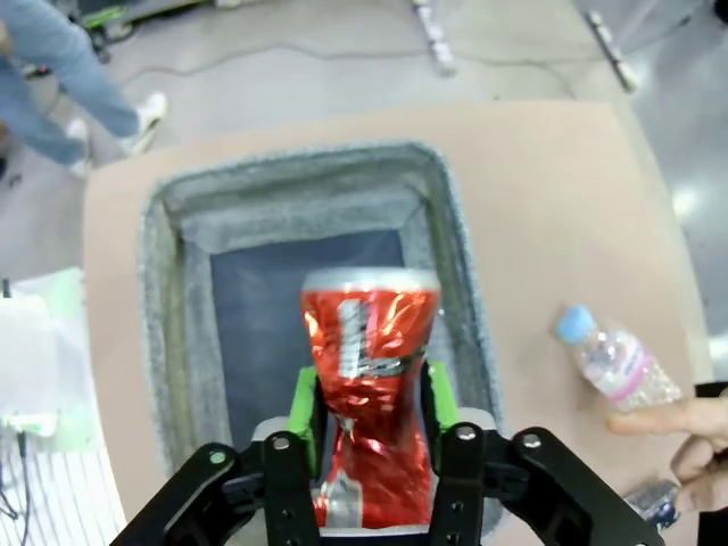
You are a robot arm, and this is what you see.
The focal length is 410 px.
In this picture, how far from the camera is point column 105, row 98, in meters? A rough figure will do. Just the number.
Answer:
1.00
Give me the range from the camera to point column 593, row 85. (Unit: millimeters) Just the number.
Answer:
1494
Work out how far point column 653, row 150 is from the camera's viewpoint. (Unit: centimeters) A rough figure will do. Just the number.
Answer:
143
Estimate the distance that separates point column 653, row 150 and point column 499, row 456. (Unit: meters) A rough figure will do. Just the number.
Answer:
1.92
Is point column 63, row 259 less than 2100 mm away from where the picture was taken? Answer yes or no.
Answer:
yes
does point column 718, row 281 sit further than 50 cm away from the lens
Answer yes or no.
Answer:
yes
